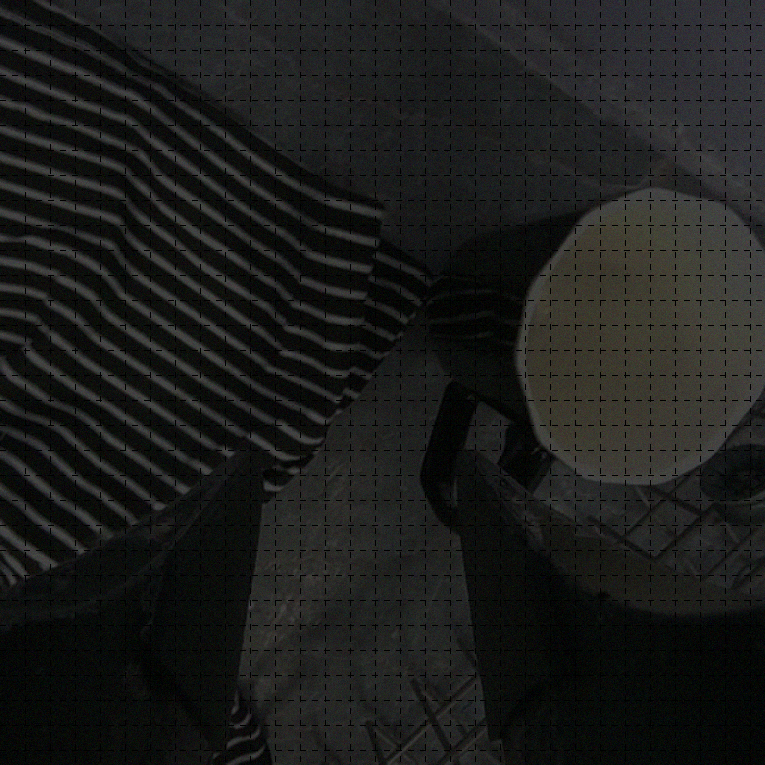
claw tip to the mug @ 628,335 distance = 12.6 cm
